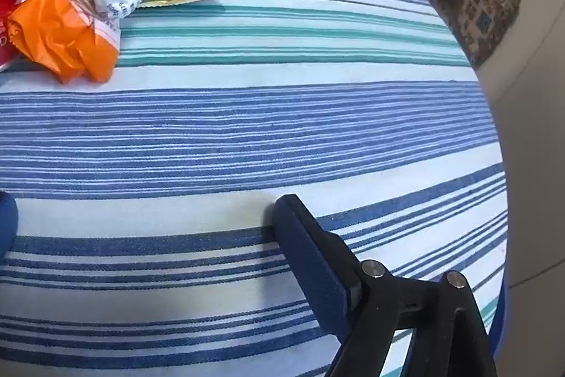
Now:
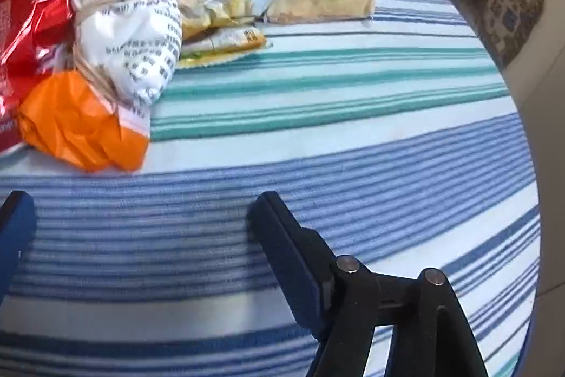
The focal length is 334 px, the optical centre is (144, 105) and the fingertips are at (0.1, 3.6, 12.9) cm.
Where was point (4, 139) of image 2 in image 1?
out of view
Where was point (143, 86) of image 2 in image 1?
out of view
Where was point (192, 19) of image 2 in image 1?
out of view
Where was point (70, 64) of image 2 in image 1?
out of view
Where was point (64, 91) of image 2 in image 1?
[50, 4]
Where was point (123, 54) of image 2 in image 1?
out of view
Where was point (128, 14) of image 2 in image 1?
out of view
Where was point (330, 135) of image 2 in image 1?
[289, 72]
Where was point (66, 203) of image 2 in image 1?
[46, 114]
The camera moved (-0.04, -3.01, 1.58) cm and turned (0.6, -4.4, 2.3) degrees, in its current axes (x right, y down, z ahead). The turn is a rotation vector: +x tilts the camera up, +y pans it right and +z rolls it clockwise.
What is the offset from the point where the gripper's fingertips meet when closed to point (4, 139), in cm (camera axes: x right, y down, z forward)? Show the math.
In image 1: out of view, so can't triangulate
Depth by eye ≈ 12.4 cm
Right of the camera ≈ -5.5 cm
Down from the camera ≈ 1.3 cm
Offset = (right, down, depth) − fingertips = (-5.5, 1.3, 12.4) − (0.1, 3.6, 12.9) = (-5.6, -2.3, -0.5) cm
Between the fingers? no
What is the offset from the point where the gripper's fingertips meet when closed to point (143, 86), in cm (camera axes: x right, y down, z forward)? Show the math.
In image 1: out of view, so can't triangulate
Depth by eye ≈ 11.1 cm
Right of the camera = (x − centre x) × depth ÷ focal length = (143 − 144) × 11.1 ÷ 334 = 0.0 cm
Down from the camera = (y − centre y) × depth ÷ focal length = (86 − 105) × 11.1 ÷ 334 = -0.6 cm
Offset = (right, down, depth) − fingertips = (0.0, -0.6, 11.1) − (0.1, 3.6, 12.9) = (-0.1, -4.2, -1.8) cm
Between the fingers? no
